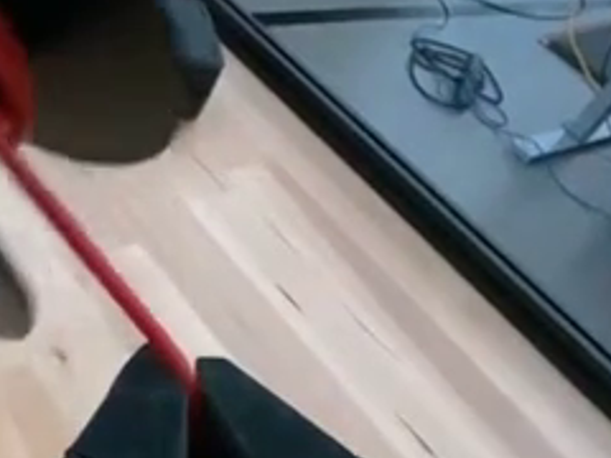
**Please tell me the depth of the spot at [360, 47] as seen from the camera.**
That's 2660 mm.

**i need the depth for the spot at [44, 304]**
Around 331 mm.

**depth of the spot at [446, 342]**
That's 449 mm.

